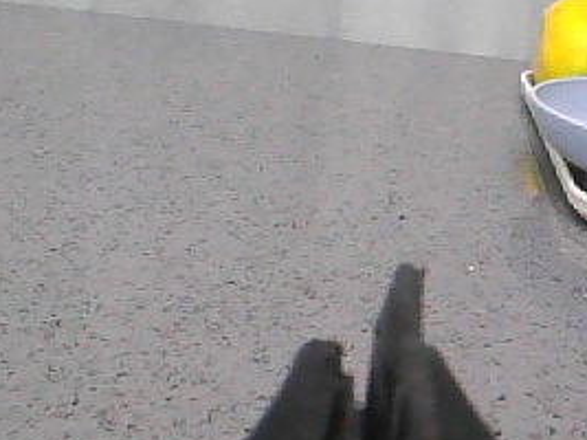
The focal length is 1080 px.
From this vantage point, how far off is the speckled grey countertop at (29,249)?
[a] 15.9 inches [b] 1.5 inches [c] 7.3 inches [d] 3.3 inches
a
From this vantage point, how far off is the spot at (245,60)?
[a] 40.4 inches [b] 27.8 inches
b
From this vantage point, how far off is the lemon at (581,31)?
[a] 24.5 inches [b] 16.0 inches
a
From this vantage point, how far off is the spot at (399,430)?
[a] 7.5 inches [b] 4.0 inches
b
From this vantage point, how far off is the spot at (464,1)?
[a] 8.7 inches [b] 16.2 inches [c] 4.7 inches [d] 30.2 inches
d
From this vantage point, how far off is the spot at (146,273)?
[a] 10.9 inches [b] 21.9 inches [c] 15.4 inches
c
